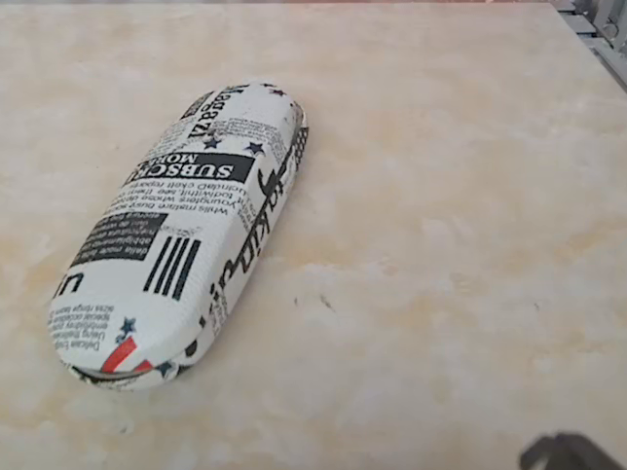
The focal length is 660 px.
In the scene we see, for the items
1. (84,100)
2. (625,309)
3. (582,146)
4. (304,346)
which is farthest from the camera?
(582,146)

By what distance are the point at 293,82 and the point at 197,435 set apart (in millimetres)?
216

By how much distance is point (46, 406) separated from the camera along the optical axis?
8.99 inches

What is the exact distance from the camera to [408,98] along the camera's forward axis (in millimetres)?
386

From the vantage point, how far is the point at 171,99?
1.180 feet

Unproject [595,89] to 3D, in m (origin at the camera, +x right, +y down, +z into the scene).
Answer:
(0.166, -0.085, 0.415)

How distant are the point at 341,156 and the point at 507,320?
0.356 feet

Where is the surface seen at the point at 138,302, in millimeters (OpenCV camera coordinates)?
(-59, 20, 217)

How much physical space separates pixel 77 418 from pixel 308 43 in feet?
0.893

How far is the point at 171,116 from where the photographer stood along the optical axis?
348 mm

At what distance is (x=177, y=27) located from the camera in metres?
0.417

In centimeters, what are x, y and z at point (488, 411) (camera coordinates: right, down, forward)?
(5.9, 5.5, 25.4)

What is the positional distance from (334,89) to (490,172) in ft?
0.321

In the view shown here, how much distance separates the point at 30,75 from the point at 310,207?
18.8 cm

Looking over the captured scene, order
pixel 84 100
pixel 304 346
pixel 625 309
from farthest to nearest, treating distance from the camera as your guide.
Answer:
1. pixel 84 100
2. pixel 625 309
3. pixel 304 346

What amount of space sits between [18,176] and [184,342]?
0.146 m

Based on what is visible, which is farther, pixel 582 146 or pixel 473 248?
pixel 582 146

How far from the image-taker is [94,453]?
8.69 inches

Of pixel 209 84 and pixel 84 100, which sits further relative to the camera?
pixel 209 84

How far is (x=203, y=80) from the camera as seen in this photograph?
0.375 meters

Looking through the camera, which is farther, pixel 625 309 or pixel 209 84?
pixel 209 84

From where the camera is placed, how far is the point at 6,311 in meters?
0.251

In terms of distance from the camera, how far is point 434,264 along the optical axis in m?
0.298
